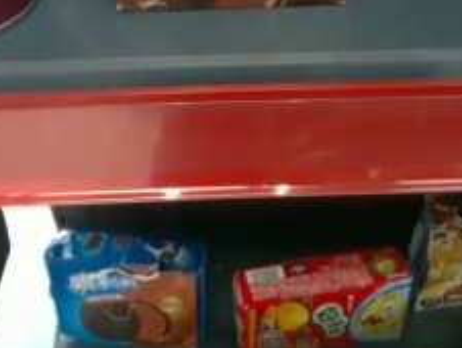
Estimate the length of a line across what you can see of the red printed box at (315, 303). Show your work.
Physical size: about 15.2 cm
Endpoints: (235, 314), (407, 292)
Size in pixels = sqrt((407 - 235)^2 + (314 - 292)^2) = 173 px
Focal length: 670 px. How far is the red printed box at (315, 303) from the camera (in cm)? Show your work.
Depth = focal length * physical size / size in pixels = 670 * 15.2 / 173 = 58.9 cm
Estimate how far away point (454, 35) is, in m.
0.24
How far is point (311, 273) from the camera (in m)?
0.58
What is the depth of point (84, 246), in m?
0.60
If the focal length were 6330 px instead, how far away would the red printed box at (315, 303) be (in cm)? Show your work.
Depth = focal length * physical size / size in pixels = 6330 * 15.2 / 173 = 556.2 cm
